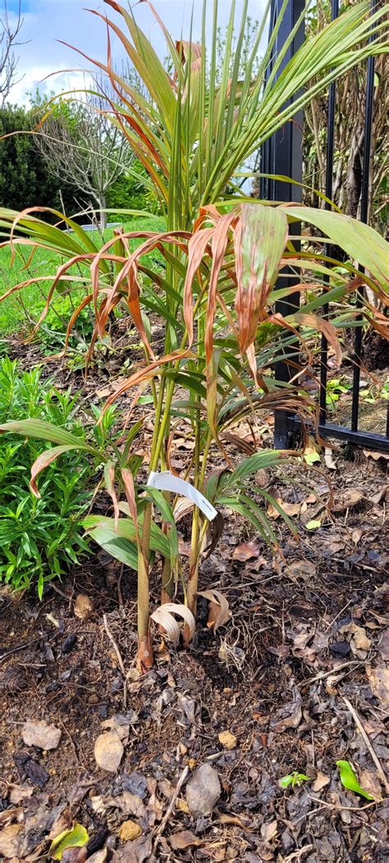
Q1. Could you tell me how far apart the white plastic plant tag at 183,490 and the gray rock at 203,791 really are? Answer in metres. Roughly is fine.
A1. Roughly 0.41 m in a straight line.

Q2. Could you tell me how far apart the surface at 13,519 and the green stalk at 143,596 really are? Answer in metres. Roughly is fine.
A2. Roughly 0.30 m in a straight line.

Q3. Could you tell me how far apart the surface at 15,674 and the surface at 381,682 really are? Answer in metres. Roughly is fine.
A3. Roughly 0.56 m in a straight line.

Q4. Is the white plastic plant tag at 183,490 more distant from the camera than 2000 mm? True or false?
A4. false

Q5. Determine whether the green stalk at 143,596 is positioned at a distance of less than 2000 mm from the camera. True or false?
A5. true

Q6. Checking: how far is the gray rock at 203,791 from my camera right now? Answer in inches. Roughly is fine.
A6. The gray rock at 203,791 sits about 43 in away.

